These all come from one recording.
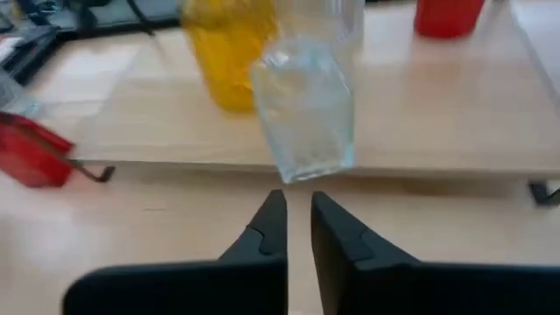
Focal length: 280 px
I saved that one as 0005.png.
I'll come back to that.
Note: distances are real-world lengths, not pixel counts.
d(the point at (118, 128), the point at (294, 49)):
21 centimeters
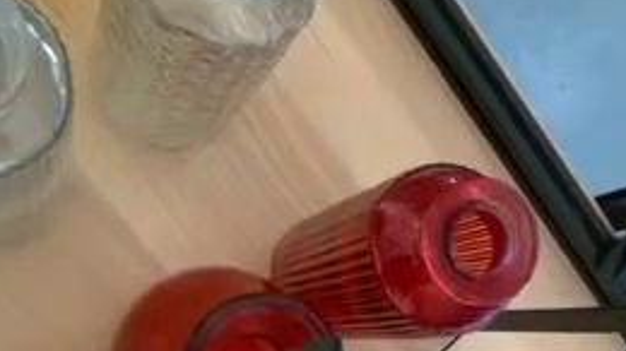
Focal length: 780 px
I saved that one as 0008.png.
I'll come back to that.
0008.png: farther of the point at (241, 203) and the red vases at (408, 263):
the point at (241, 203)
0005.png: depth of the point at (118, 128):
28 centimeters
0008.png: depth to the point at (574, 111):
145 centimeters
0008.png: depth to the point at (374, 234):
22 centimeters
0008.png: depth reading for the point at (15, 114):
19 centimeters
